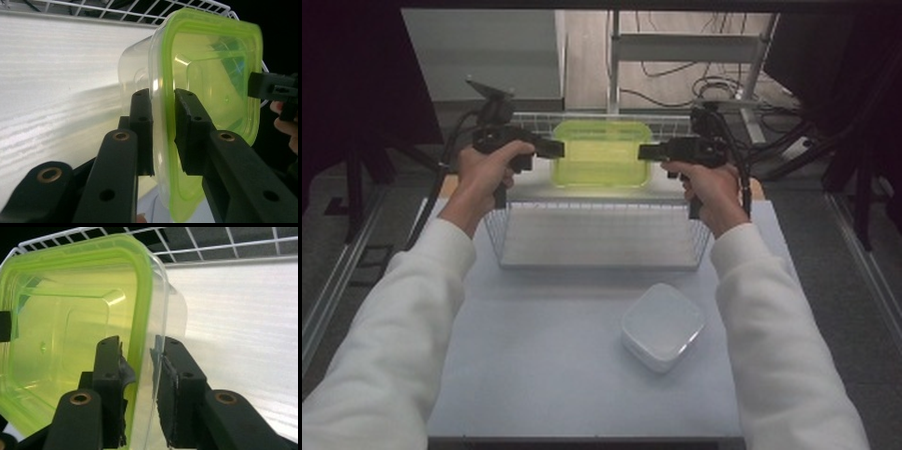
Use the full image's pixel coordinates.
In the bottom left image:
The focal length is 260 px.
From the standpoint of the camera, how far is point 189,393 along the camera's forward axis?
7.5cm

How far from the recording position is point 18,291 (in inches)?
7.36

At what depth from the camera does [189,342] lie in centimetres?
18.2

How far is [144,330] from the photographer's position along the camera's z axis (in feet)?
0.290

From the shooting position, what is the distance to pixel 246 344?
0.161 m

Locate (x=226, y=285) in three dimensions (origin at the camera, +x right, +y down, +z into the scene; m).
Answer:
(0.053, -0.037, 0.187)

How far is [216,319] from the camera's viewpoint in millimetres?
179

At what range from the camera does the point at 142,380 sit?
0.091m

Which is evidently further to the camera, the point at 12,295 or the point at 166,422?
the point at 12,295

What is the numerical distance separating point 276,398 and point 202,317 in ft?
0.227

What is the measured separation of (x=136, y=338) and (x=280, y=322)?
0.106m

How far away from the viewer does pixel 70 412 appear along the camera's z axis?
0.202 feet

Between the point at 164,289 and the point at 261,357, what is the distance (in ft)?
0.291

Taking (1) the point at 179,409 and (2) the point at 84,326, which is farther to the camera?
(2) the point at 84,326

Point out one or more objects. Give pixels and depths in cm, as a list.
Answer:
- container (67, 332): 17.1 cm

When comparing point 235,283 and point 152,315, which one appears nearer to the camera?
point 152,315

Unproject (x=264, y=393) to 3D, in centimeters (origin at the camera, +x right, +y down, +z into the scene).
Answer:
(6.0, 2.9, 14.4)
